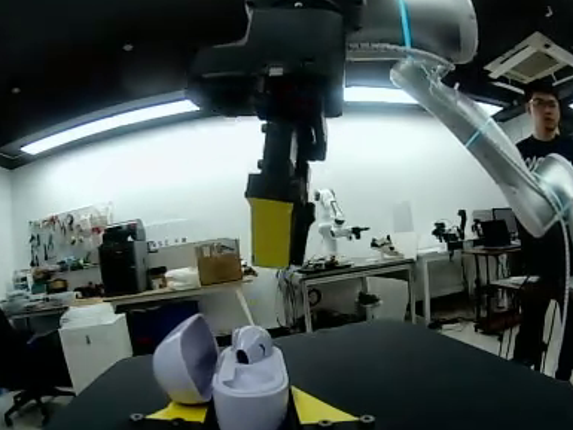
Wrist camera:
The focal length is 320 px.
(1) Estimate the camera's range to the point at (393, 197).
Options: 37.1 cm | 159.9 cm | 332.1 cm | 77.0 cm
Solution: 332.1 cm
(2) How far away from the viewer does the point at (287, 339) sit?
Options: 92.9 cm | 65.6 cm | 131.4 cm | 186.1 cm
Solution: 65.6 cm
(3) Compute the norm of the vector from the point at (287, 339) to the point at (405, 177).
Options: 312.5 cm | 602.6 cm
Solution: 312.5 cm
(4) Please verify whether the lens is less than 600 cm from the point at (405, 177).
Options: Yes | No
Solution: Yes
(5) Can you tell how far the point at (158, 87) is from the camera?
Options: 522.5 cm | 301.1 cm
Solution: 301.1 cm
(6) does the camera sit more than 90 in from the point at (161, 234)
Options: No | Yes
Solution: Yes
